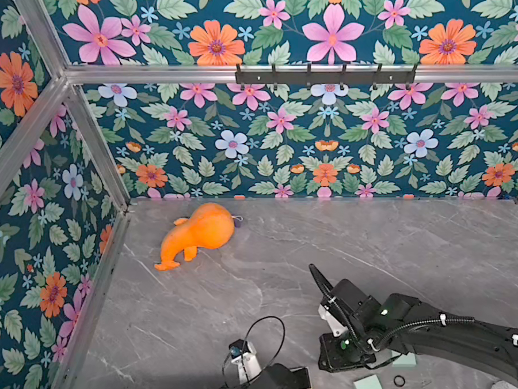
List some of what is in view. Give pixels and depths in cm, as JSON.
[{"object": "orange plush toy", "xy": [211, 226], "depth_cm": 108.3}]
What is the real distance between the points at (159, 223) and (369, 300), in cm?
73.0
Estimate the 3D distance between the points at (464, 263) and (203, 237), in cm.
67.5
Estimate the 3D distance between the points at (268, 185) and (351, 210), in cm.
25.3
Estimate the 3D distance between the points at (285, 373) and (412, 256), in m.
0.541
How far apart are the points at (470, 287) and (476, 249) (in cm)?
13.4
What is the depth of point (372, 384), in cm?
86.9
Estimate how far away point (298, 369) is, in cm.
88.7
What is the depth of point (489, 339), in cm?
51.9
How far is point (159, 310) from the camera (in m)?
1.011
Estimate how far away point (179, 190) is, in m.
1.239
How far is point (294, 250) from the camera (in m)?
1.118
